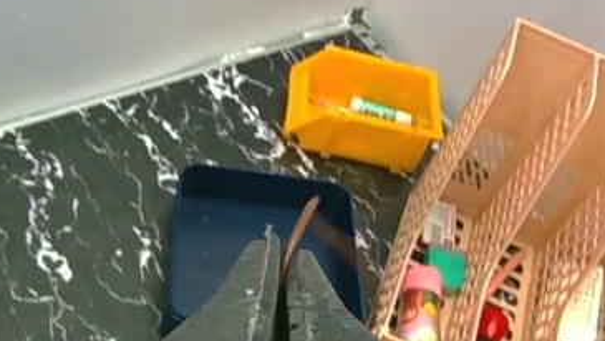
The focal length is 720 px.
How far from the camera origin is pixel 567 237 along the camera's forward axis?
78.0 centimetres

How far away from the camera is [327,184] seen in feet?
2.560

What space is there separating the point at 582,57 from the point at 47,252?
546 millimetres

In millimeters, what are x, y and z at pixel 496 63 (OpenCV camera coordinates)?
(180, -99, 667)

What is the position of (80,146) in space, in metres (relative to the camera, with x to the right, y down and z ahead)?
(-0.247, -0.027, 0.792)

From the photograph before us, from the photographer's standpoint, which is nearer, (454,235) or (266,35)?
(454,235)

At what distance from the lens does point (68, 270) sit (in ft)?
2.271

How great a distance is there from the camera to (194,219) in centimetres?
76.6

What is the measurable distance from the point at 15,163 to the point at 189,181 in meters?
0.186

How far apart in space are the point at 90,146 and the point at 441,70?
1.659ft

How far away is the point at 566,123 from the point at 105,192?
46.9 centimetres

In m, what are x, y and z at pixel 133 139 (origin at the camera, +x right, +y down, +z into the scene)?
(-0.194, -0.035, 0.819)

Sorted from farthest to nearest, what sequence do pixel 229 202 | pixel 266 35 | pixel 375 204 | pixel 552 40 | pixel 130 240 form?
pixel 266 35 → pixel 375 204 → pixel 229 202 → pixel 130 240 → pixel 552 40

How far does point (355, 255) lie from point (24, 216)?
33.7cm

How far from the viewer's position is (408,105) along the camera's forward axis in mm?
930

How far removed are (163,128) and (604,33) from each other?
515 millimetres

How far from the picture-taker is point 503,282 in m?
0.813

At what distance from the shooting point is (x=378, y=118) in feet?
3.003

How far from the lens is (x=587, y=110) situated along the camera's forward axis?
634mm

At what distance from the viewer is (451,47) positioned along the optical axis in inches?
39.26

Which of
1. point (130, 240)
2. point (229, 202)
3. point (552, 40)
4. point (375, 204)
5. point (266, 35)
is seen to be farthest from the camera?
point (266, 35)

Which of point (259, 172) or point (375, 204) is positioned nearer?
point (259, 172)

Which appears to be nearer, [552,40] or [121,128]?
[552,40]
